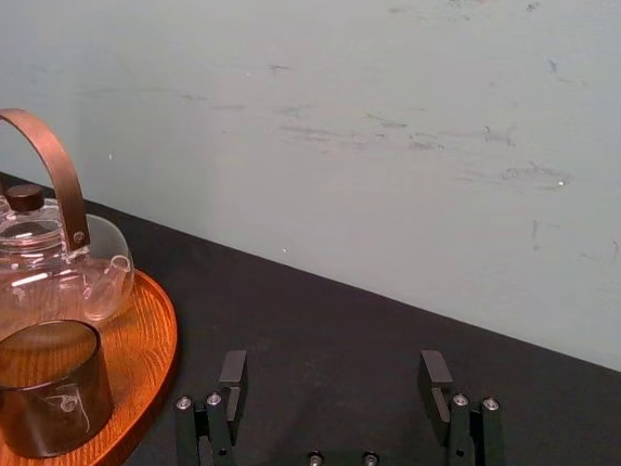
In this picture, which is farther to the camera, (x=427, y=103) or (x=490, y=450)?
(x=427, y=103)

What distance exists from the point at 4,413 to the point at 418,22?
40.7cm

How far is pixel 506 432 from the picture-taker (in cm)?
30.4

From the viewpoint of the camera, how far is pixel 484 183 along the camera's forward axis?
1.234ft

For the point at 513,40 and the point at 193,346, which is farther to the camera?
the point at 193,346

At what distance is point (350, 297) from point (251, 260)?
0.135 meters

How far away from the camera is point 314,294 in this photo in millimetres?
460

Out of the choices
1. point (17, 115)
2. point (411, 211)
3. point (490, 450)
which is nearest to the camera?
point (490, 450)

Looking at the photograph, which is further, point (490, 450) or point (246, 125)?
point (246, 125)

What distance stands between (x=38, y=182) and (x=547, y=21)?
75.9 cm

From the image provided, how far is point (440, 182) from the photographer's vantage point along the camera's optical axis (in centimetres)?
39.5

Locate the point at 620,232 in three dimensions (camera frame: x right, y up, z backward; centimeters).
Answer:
(25.1, 0.0, -33.7)

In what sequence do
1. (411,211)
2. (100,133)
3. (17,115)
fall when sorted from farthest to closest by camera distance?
(100,133) → (411,211) → (17,115)

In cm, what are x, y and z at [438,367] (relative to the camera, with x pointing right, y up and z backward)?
(5.0, -5.3, -16.6)

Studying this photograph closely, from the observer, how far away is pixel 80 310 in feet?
1.133

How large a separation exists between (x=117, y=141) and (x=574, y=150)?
0.544m

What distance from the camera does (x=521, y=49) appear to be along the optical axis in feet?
1.074

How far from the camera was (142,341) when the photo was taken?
14.59 inches

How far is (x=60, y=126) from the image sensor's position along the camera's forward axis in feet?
2.099

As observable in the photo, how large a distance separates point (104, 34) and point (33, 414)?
0.463 metres

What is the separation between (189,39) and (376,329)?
1.223 ft

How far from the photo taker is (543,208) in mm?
359

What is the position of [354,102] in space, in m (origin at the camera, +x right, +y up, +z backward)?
(0.043, 0.125, -0.408)
